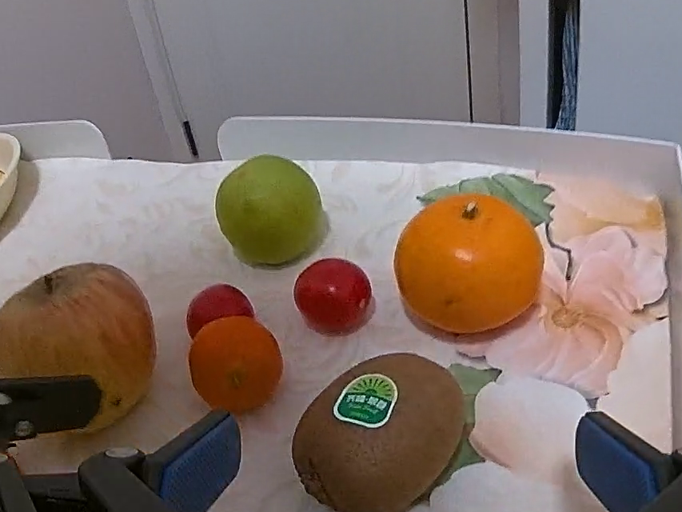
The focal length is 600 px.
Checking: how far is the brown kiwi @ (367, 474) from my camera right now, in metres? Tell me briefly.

The brown kiwi @ (367, 474) is at a depth of 0.172 m.

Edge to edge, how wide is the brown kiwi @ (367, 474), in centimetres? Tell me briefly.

The estimated width of the brown kiwi @ (367, 474) is 6.0 cm.

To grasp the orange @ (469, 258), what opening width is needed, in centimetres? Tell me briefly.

The width of the orange @ (469, 258) is 5.9 cm.

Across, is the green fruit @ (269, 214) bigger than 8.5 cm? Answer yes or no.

No

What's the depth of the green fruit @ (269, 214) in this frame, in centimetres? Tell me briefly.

Measured from the camera, the green fruit @ (269, 214) is 27.2 cm away.

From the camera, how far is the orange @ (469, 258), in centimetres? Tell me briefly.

The orange @ (469, 258) is at a depth of 22.5 cm.

